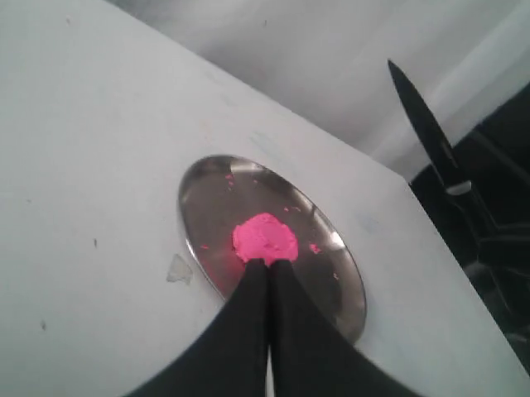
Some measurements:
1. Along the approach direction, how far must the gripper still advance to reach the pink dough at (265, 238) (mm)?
253
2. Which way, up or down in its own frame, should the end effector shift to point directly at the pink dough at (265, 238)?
down
